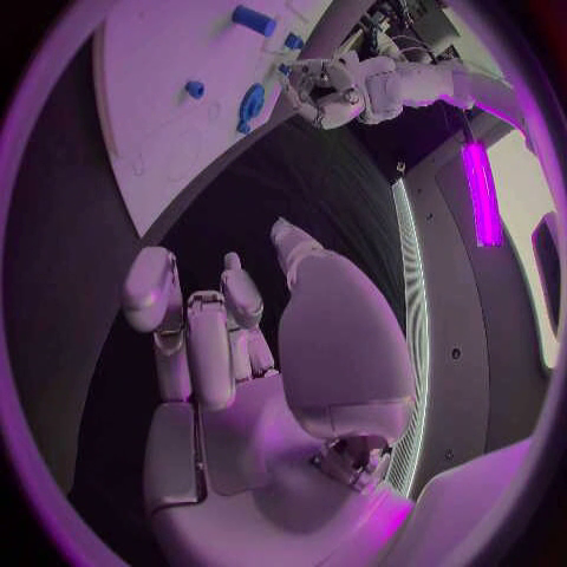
Prompt: Depth of pixel (241, 117) from the viewer?
Response: The camera is 22.0 centimeters from pixel (241, 117).

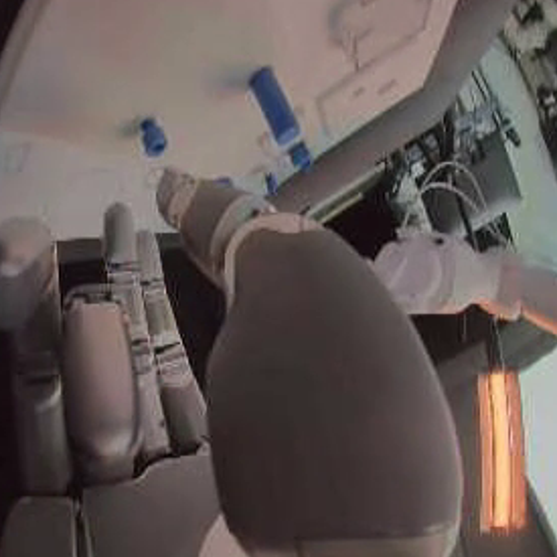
Prompt: Depth of pixel (260, 63) from the viewer?
Response: The camera is 15.6 centimeters from pixel (260, 63).

